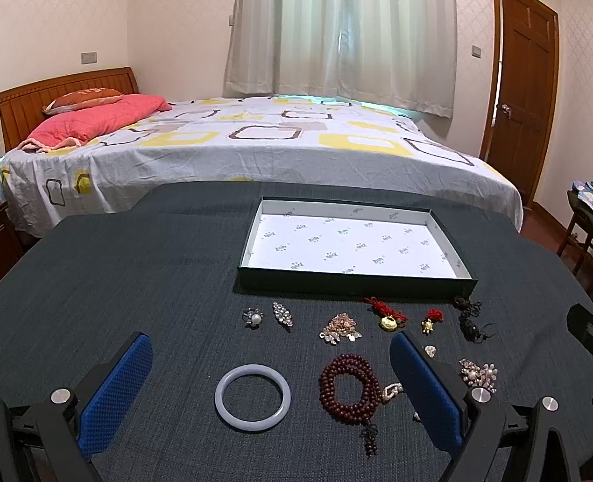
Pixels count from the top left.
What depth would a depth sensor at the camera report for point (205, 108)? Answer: Around 1458 mm.
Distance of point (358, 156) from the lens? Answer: Around 692 mm.
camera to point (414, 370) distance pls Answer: Around 86 mm.
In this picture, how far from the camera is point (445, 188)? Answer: Around 694 mm.
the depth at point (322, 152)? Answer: Around 698 mm.
